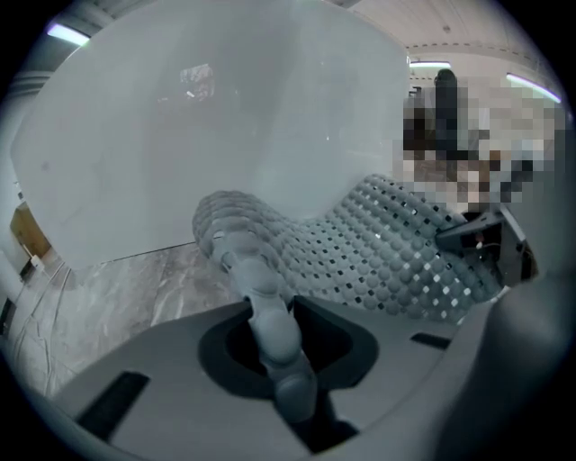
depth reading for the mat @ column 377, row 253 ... 8 inches
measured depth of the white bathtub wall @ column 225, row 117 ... 7 inches
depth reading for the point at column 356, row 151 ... 11 inches
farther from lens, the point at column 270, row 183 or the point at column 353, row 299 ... The point at column 270, row 183
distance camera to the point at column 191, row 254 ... 10 inches
